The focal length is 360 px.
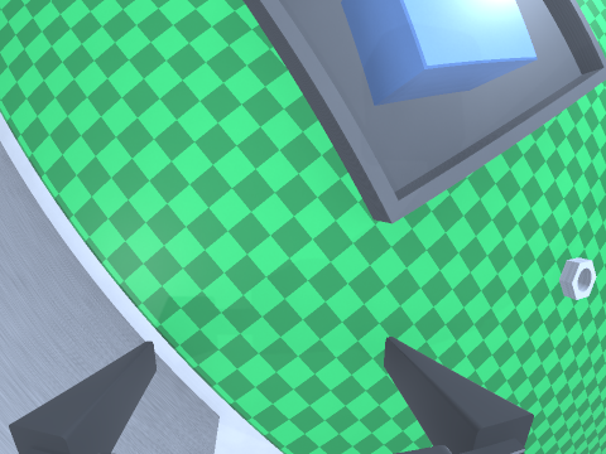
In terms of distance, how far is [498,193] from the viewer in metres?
0.146

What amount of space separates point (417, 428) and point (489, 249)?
92 mm

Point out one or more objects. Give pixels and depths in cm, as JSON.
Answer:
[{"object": "nut", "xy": [571, 278], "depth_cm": 14.8}, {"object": "tray", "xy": [429, 120], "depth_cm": 13.6}, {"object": "cube", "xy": [436, 44], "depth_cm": 8.7}]

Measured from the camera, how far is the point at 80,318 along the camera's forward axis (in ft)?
1.895

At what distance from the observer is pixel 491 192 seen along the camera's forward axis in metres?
0.146

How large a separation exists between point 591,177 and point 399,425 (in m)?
0.165

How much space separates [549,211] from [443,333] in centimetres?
8.1

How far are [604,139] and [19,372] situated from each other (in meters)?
0.644

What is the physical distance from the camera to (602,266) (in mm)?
161

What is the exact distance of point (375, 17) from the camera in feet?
0.341

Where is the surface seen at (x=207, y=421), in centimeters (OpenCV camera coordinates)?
(-20.9, 44.0, 71.4)

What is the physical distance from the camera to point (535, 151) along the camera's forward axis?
0.148 m

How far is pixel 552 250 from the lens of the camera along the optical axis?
0.154 metres

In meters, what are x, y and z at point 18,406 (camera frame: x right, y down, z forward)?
(-0.356, 0.231, 0.318)

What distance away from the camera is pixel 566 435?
17.2 cm

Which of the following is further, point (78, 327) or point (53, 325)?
point (78, 327)

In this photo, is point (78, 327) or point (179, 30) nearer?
point (179, 30)
